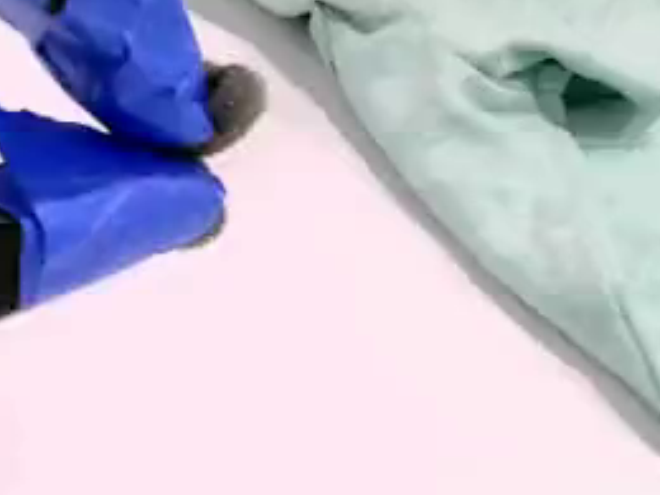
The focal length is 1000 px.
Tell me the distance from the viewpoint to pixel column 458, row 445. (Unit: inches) 5.4 in
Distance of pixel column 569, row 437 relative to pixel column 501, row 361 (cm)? 1.6 cm
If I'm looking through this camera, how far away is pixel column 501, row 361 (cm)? 14.7 cm
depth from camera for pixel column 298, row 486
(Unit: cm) 13.2 cm
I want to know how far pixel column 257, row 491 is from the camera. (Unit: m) 0.132 m
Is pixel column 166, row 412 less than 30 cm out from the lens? yep
